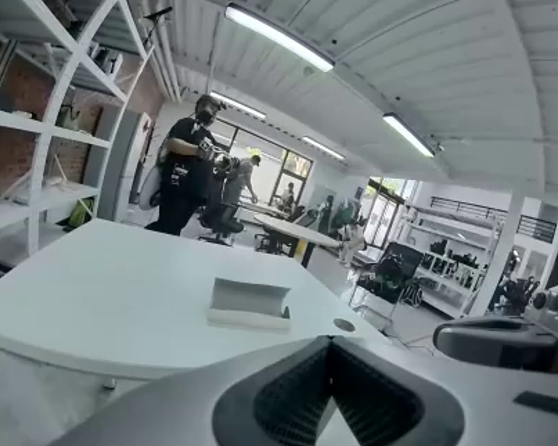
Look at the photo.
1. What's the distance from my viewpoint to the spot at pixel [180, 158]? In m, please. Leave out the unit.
1.69
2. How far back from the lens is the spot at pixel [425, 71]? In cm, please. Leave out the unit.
170
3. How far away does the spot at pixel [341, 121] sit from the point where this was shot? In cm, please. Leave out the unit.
383
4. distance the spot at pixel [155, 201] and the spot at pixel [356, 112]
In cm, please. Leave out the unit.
331
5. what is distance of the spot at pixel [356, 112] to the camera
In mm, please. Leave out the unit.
3277
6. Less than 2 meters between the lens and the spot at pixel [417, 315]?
nope
